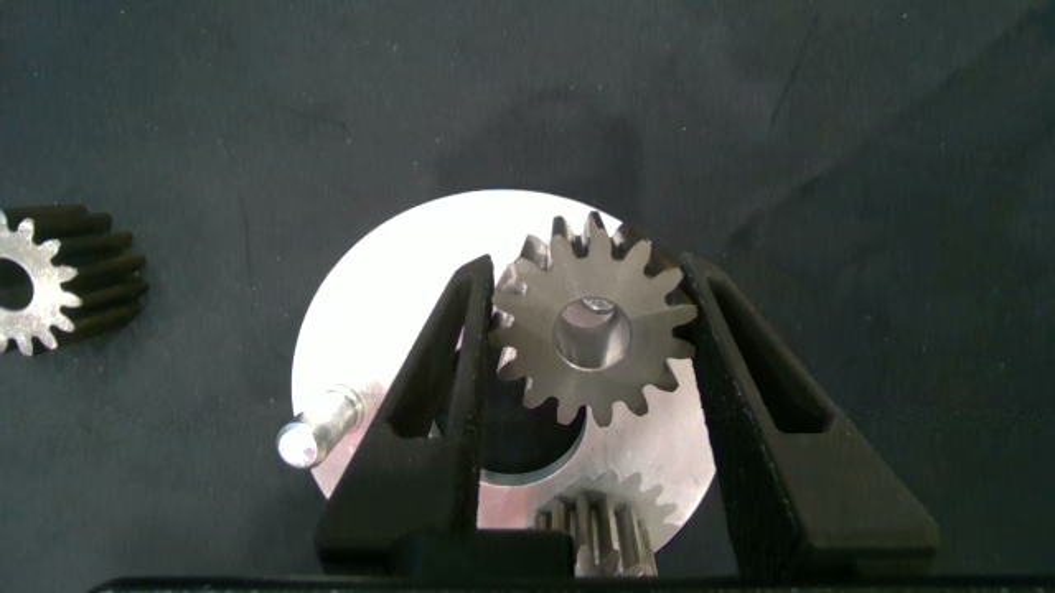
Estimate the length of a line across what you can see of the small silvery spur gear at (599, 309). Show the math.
Real size ≈ 3.7 cm
Endpoints: (554, 396), (639, 234)
Size in pixels = √((639 - 554)² + (396 - 234)²) = 183 px
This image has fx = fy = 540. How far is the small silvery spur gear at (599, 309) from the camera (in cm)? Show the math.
Depth = focal length × real size / size in pixels = 540 × 3.7 / 183 = 10.9 cm
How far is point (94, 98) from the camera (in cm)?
16.0
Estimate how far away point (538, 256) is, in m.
0.109
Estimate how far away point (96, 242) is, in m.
0.158
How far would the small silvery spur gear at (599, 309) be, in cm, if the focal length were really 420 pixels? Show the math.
Depth = focal length × real size / size in pixels = 420 × 3.7 / 183 = 8.5 cm
